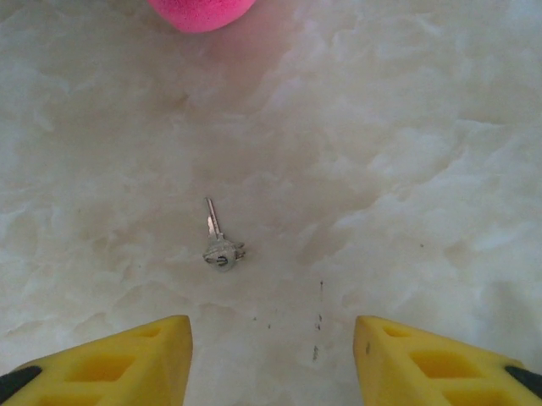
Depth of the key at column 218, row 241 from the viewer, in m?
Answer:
About 0.18 metres
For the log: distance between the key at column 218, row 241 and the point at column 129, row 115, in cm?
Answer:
About 9 centimetres
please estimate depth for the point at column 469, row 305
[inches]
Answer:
About 6 inches
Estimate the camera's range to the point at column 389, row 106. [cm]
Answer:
About 18 centimetres
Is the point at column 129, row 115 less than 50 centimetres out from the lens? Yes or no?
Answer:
Yes
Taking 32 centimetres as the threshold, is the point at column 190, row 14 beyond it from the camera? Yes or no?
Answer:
No
